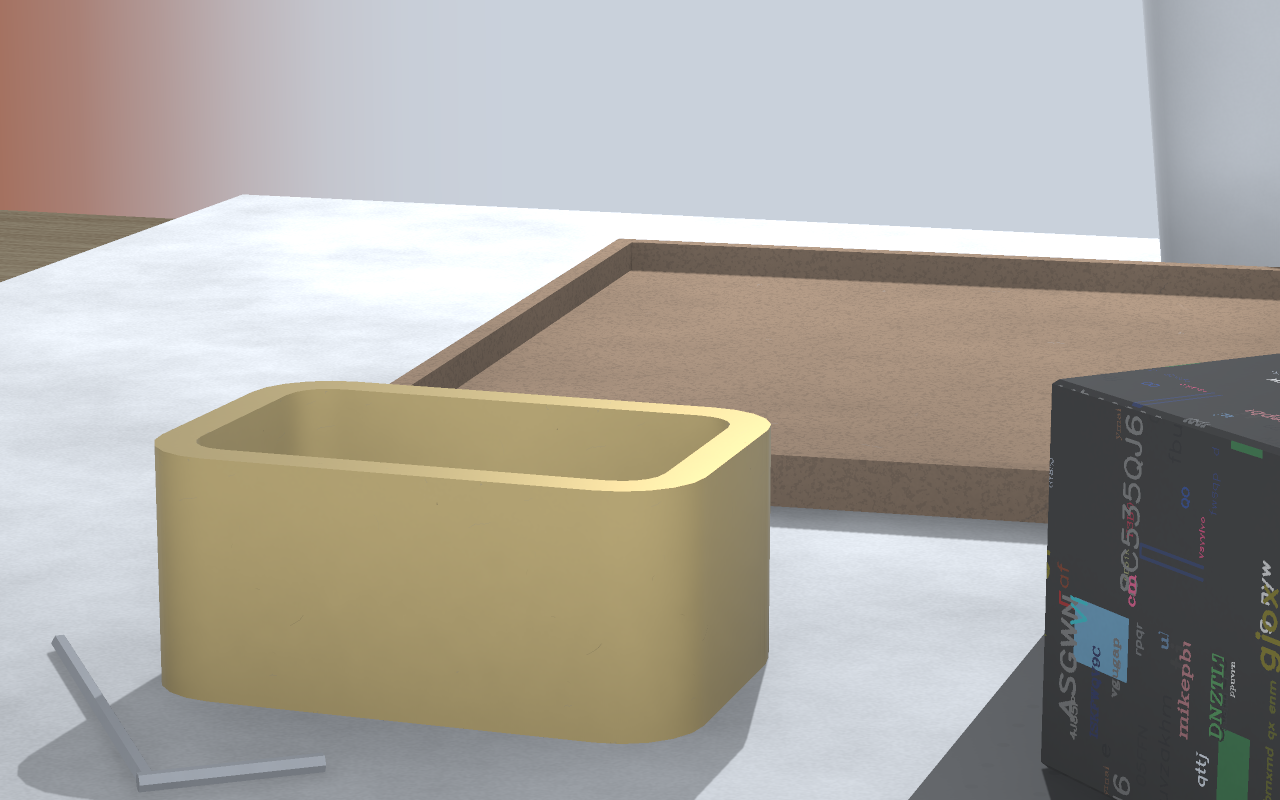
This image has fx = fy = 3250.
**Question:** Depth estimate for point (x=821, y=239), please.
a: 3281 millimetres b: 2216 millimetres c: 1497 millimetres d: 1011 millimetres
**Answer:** d

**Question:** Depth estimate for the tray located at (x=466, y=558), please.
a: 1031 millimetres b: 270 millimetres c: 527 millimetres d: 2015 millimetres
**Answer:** c

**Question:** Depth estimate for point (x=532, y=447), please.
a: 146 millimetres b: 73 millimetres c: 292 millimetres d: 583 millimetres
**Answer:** d

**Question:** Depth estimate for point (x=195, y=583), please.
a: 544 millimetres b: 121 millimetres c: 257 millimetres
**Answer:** a

